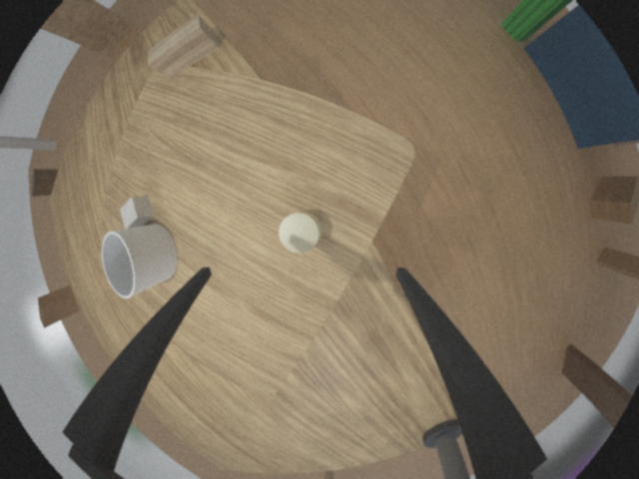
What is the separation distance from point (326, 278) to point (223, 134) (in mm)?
215

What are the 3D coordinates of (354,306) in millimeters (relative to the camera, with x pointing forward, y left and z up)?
(245, -42, -79)

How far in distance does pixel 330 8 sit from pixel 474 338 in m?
1.945

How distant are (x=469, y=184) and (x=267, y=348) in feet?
3.211

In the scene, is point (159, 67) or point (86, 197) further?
point (86, 197)

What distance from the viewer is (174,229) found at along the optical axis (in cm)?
25.4

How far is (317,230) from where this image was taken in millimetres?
204

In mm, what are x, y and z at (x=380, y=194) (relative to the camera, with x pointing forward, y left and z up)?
(221, -65, 48)

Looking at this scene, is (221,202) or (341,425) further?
(341,425)

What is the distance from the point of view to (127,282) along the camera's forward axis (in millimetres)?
218

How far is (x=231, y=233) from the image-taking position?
245 mm

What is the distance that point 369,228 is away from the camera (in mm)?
228

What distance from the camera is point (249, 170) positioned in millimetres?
231

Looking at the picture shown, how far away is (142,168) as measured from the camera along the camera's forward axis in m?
0.247

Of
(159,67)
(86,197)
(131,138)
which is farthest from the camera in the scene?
(86,197)

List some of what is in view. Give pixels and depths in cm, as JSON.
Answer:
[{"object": "mug", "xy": [145, 258], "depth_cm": 20.0}, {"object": "block", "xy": [136, 212], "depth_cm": 22.2}, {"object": "cylinder", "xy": [300, 232], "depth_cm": 20.6}]

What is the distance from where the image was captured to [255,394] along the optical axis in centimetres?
28.9

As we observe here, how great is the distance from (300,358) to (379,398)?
14.8 centimetres
